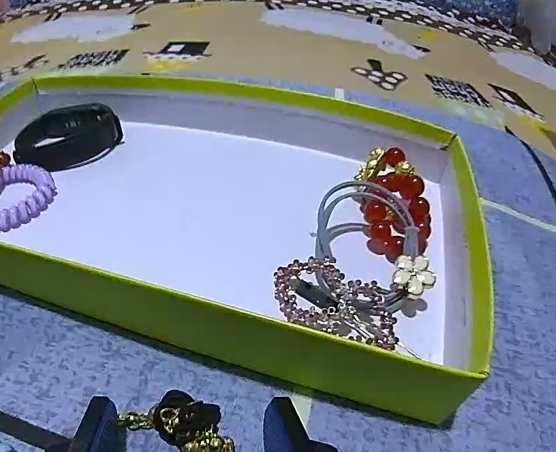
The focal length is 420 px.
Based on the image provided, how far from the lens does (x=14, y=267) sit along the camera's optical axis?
0.128 meters

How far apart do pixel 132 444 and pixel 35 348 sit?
2.08 inches

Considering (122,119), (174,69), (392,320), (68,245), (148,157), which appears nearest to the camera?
(392,320)

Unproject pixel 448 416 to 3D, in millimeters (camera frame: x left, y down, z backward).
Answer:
(-60, 60, -123)

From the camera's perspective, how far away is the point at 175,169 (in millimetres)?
214

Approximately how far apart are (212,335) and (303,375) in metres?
0.031

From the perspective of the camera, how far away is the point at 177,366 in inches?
5.05

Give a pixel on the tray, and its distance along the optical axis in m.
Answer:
(190, 318), 0.117 m

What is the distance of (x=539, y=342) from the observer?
0.491 feet

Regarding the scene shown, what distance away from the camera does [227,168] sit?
0.715 ft

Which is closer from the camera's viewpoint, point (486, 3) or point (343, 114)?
point (343, 114)

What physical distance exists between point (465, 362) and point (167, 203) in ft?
0.468

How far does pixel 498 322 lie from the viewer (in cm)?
15.6

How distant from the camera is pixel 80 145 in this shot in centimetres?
20.9

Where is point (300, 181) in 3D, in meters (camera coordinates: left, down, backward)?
(-0.012, -0.023, -0.213)

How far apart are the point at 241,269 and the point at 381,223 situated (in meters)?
0.062

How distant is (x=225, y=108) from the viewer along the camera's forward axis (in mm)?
239

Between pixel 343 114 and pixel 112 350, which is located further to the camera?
pixel 343 114
